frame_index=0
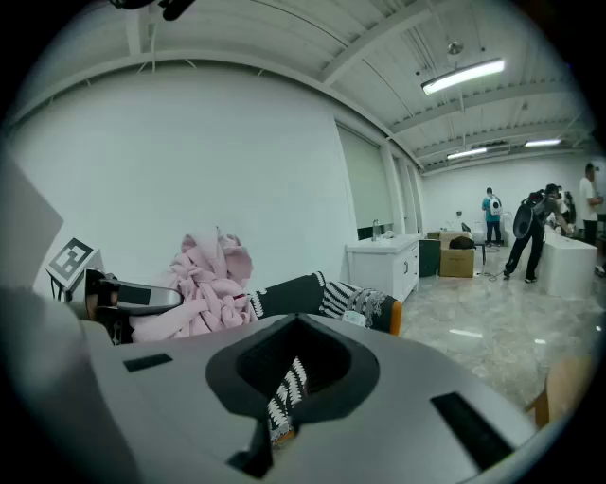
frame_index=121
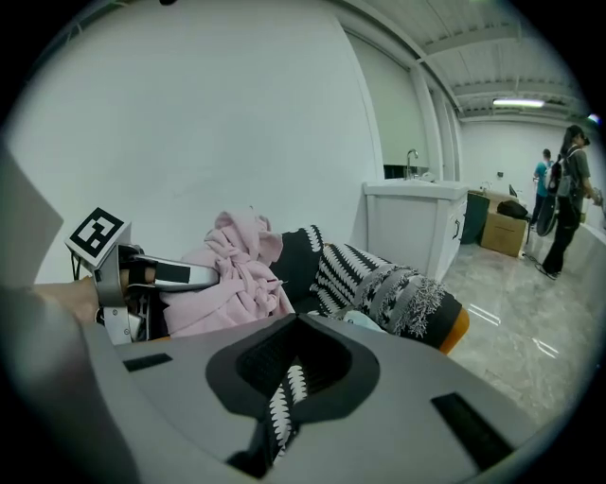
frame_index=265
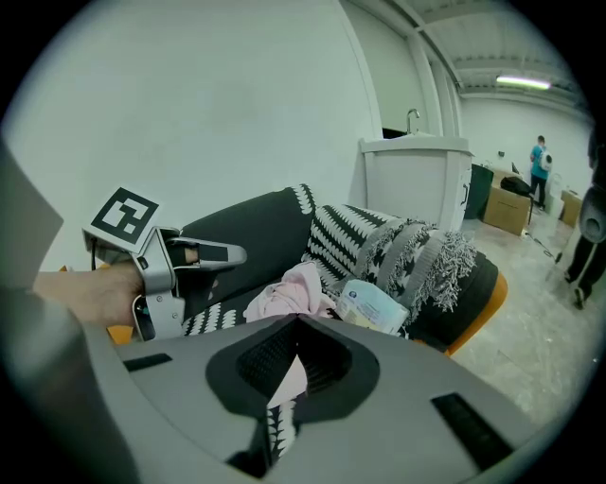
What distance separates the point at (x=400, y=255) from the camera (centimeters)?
Depth: 25.6 centimetres.
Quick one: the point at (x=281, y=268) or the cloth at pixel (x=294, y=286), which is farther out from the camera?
The point at (x=281, y=268) is the farther one.
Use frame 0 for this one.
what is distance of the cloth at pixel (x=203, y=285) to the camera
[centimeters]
Somewhere near 17.1 centimetres.
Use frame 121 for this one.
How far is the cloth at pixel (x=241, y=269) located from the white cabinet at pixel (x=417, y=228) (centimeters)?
About 76.3 centimetres.
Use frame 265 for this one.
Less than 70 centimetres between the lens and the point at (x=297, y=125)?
yep
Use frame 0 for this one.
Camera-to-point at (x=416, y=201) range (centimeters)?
I'd estimate 293.8 centimetres.
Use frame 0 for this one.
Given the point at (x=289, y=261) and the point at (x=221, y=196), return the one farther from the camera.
Probably the point at (x=289, y=261).
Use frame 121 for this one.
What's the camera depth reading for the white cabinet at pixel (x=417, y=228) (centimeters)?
58.3 centimetres or so.
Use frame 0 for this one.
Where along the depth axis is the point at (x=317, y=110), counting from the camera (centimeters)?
Its depth is about 127.3 centimetres.
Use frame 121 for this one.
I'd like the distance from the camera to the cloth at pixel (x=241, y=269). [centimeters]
It's roughly 18.5 centimetres from the lens.
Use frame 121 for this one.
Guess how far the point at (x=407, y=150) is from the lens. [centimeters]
It's 112.4 centimetres away.
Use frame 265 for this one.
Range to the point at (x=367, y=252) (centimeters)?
Estimated at 32.4 centimetres.
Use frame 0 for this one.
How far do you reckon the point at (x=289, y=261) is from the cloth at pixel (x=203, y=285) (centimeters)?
That's roughly 89.0 centimetres.
